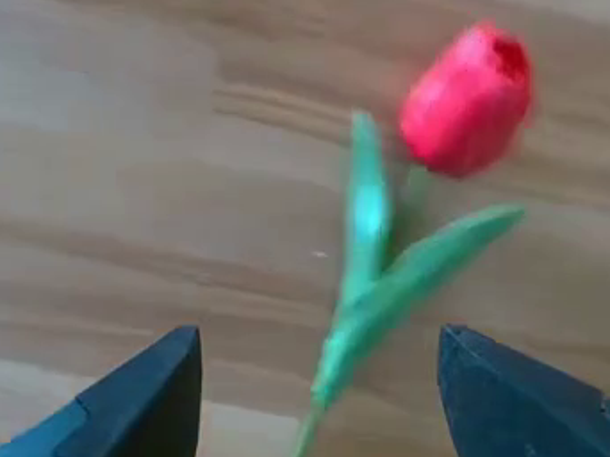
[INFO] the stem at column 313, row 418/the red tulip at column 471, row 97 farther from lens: The stem.
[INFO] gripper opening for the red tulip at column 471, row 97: 45 mm.
